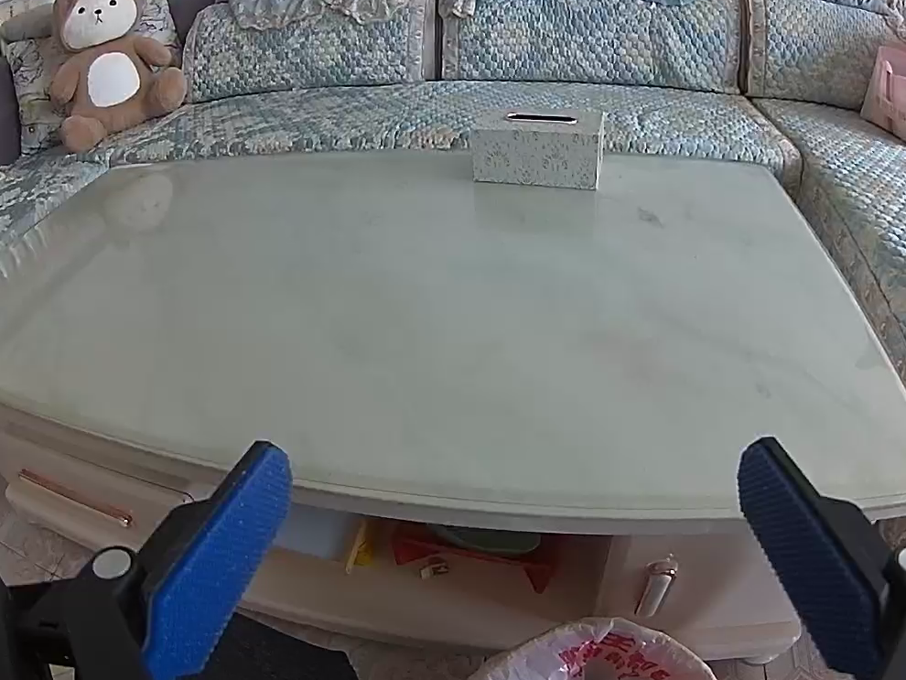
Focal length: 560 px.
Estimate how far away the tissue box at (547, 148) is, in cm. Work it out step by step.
Real size ≈ 19.4 cm
Opposite edges: (470, 145), (604, 151)
Apparent size = √((604 − 470)² + (151 − 145)²) = 134 px
Depth = focal length × real size / apparent size = 560 × 19.4 / 134 = 81.1 cm
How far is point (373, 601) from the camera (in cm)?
63.5
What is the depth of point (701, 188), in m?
0.81
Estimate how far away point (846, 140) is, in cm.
121.8
